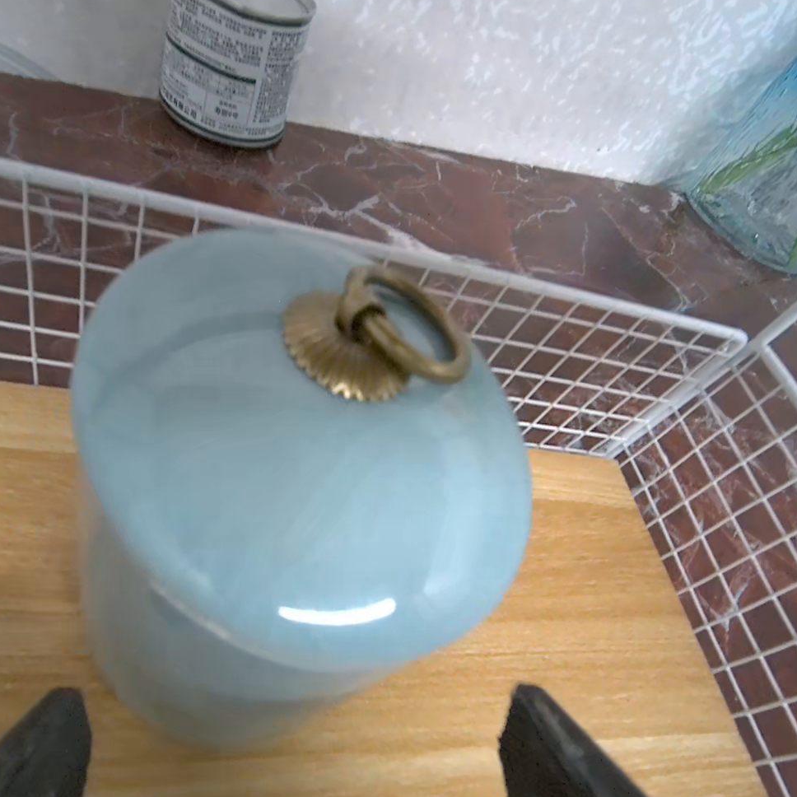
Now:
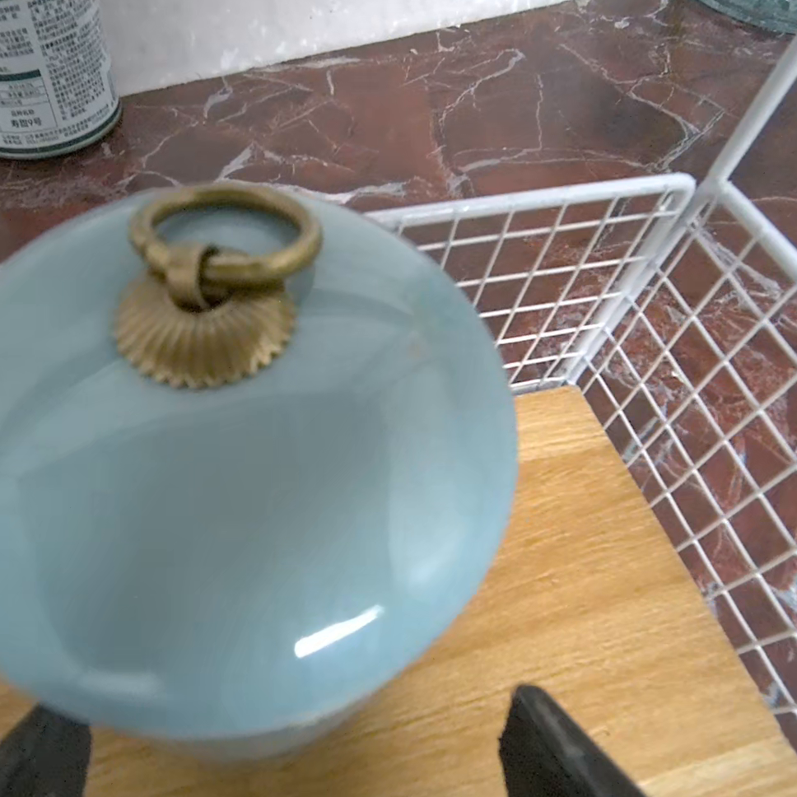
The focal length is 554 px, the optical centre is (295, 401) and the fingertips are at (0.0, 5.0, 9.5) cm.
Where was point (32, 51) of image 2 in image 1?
[258, 65]
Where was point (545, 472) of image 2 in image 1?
[592, 513]
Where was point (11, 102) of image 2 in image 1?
[224, 94]
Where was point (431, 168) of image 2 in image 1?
[508, 259]
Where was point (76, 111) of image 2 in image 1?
[263, 119]
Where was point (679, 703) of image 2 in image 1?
[674, 694]
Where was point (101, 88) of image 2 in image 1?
[283, 110]
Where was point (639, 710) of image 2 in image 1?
[648, 690]
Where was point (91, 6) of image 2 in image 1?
[302, 50]
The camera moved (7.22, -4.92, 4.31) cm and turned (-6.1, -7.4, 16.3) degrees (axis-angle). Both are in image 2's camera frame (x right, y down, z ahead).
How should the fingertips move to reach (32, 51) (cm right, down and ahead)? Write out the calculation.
Match in image 1: (258, 65)
Lens distortion: small
Without the rotation = (258, 65) rotated by (6.1, 7.4, -16.3) degrees = (221, 0)
Disparity in x = 221 - 32 = 189 px
Pixels from centre = 221 - 295 = -74 px
Depth = (focal length × move right - pixels from centre × move ahead) / disparity = (554 × 7.22 - (-74) × 4.31) / 189 = (3999.88 - (-318.94)) / 189 = 4318.82 / 189 = 22.9 cm
Right of the camera ≈ -10.9 cm
Down from the camera ≈ -13.6 cm
Offset = (right, down, depth) - fingertips = (-10.9, -13.6, 22.9) - (0.0, 5.0, 9.5) = (-10.9, -18.6, 13.4) cm
Is that point where the fingertips would close? no
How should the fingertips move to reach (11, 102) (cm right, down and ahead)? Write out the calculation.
Match in image 1: (224, 94)
Lens distortion: small
Without the rotation = (224, 94) rotated by (6.1, 7.4, -16.3) degrees = (197, 44)
Disparity in x = 197 - 11 = 186 px
Pixels from centre = 197 - 295 = -98 px
Depth = (focal length × move right - pixels from centre × move ahead) / disparity = (554 × 7.22 - (-98) × 4.31) / 186 = (3999.88 - (-422.38)) / 186 = 4422.26 / 186 = 23.8 cm
Right of the camera ≈ -12.2 cm
Down from the camera ≈ -12.1 cm
Offset = (right, down, depth) - fingertips = (-12.2, -12.1, 23.8) - (0.0, 5.0, 9.5) = (-12.2, -17.1, 14.3) cm
Is that point where the fingertips would close? no
